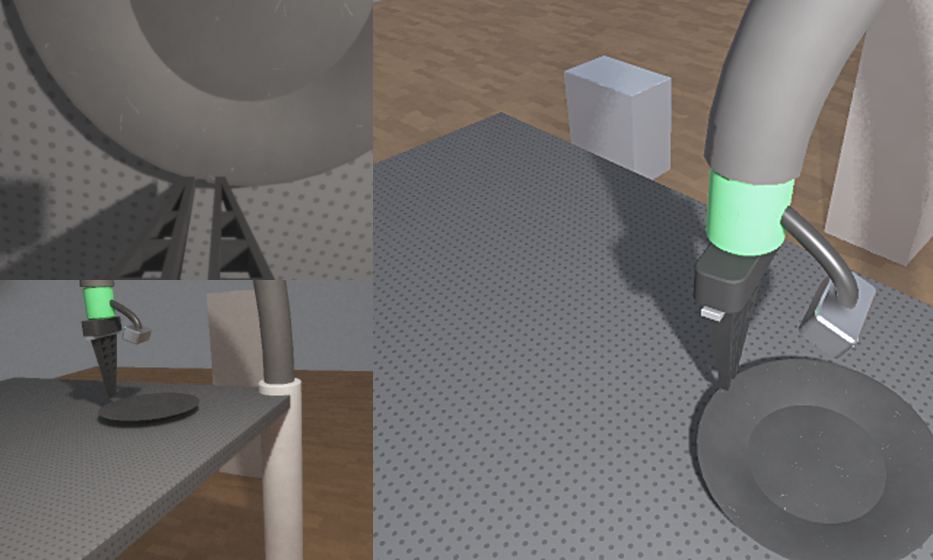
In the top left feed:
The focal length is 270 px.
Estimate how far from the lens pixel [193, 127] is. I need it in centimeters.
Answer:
Approx. 13.8 cm.
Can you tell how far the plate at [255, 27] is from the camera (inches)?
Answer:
Approx. 4.8 in.
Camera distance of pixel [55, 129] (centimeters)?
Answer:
Approx. 16.1 cm.
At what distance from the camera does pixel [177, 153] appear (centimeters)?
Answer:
Approx. 14.0 cm.
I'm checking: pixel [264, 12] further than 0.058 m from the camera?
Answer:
Yes.
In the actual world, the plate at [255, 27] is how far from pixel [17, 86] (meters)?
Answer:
Approx. 0.124 m.
